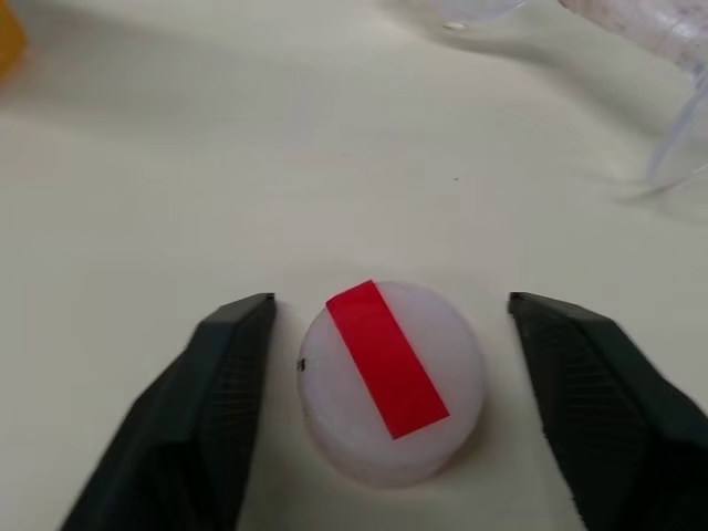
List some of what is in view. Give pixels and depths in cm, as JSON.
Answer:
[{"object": "red-and-white cap", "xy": [392, 382], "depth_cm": 8.2}]

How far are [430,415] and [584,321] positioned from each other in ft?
0.103

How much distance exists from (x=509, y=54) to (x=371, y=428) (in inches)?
6.17

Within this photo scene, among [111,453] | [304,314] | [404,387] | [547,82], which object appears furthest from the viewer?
[547,82]

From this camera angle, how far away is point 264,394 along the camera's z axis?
0.095 metres

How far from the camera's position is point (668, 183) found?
5.36 inches

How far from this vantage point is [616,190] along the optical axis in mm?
134

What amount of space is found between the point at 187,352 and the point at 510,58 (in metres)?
0.164

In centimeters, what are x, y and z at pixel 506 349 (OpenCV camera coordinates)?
(3.6, 1.9, 10.0)

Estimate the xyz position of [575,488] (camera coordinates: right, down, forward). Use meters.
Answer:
(0.038, 0.037, 0.073)

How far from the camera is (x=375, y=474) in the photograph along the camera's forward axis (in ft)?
0.270

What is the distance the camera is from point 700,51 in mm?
117

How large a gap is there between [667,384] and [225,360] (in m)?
0.066

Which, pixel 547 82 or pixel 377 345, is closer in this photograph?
pixel 377 345

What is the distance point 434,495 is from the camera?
8.6 cm

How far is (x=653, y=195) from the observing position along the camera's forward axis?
0.134 m

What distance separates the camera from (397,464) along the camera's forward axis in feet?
0.252

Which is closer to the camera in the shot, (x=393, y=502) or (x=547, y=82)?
(x=393, y=502)
